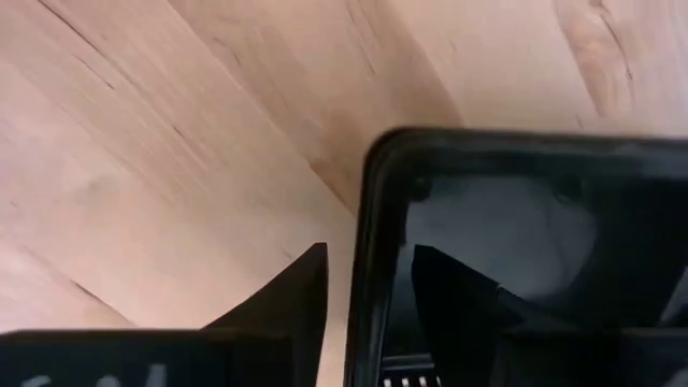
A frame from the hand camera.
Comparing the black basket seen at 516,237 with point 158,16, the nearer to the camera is point 158,16.
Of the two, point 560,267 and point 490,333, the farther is point 560,267.
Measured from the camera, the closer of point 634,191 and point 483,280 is point 483,280.
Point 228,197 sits 121 mm from the camera.
